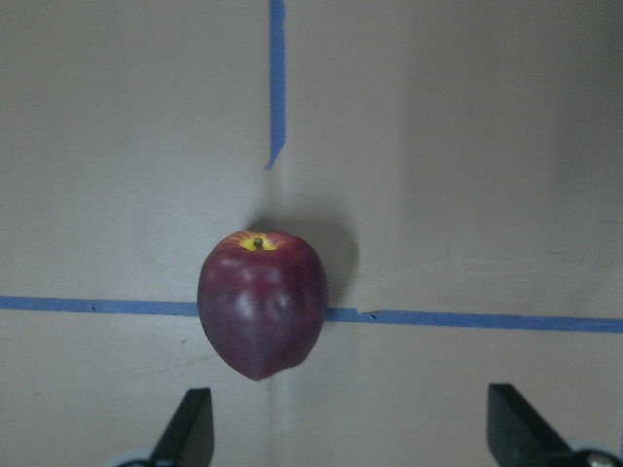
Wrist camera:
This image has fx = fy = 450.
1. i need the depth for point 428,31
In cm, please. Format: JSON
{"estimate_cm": 27.4}
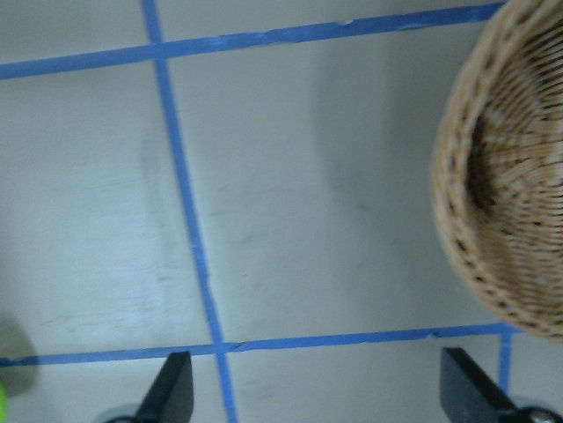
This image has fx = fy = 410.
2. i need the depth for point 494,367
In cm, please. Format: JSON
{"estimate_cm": 34.2}
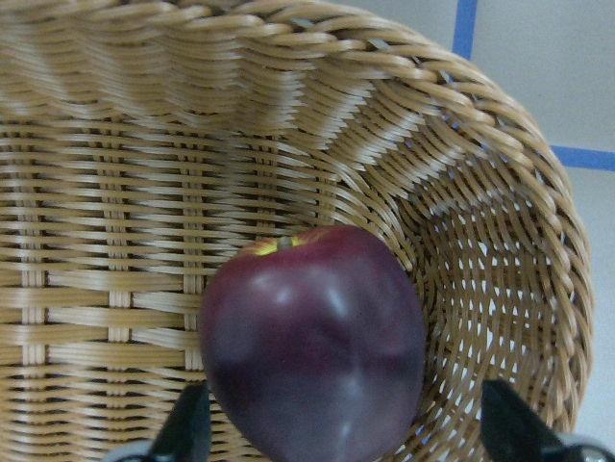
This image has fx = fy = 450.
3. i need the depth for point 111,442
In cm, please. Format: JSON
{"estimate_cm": 20.6}
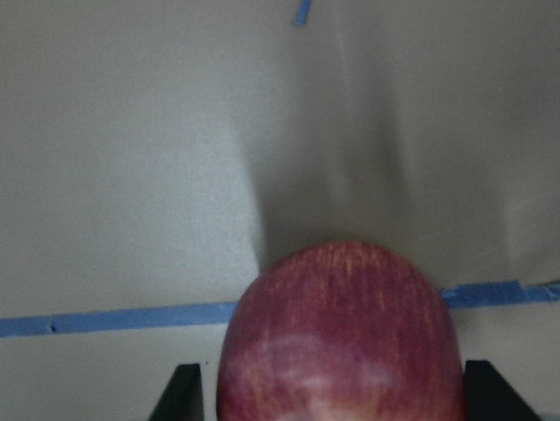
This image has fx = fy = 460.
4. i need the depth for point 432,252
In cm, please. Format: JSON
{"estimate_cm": 15.7}
